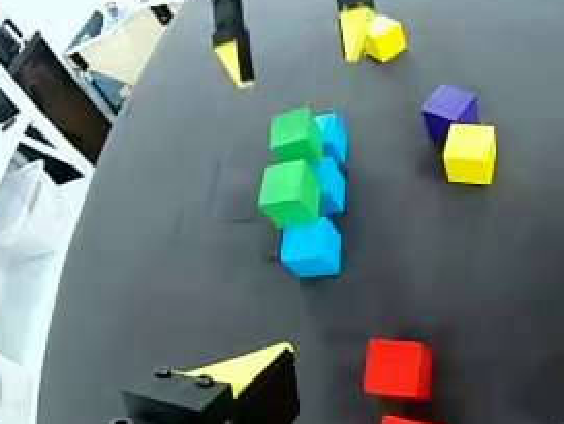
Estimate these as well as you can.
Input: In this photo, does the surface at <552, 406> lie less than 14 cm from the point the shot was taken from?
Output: No
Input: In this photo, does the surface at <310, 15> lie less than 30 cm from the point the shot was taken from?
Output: No
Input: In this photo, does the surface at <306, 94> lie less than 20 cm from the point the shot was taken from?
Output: No
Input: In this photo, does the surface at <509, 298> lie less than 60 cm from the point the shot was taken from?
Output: Yes
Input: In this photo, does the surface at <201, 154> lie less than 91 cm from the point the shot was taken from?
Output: Yes
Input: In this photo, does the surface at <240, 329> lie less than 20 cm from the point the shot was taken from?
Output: No
